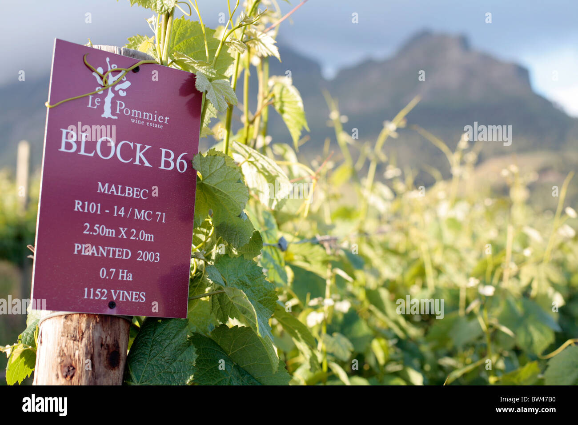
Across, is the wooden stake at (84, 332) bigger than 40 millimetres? Yes.
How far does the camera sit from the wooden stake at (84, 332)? Roughly 0.571 metres from the viewpoint.
